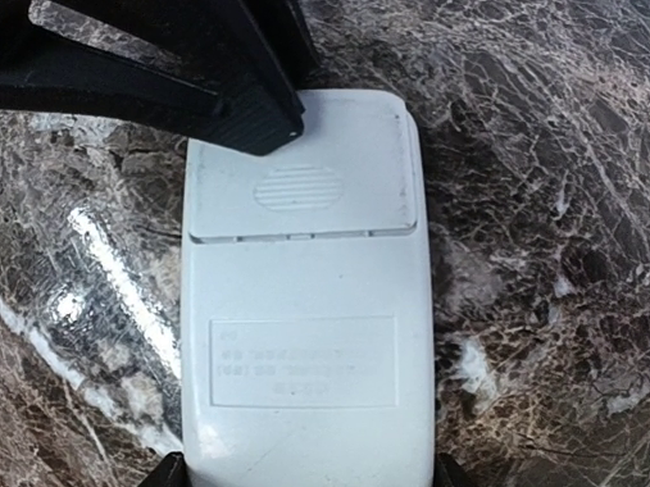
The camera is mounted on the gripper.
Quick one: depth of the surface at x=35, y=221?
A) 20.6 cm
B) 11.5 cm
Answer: B) 11.5 cm
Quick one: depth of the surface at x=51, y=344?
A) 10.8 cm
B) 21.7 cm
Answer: A) 10.8 cm
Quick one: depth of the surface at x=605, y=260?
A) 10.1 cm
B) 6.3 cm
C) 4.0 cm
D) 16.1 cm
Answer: A) 10.1 cm
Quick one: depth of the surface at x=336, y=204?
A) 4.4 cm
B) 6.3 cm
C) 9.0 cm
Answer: C) 9.0 cm
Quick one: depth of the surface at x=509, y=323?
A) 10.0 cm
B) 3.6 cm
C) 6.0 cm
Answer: A) 10.0 cm
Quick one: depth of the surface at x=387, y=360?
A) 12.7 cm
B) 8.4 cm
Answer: B) 8.4 cm
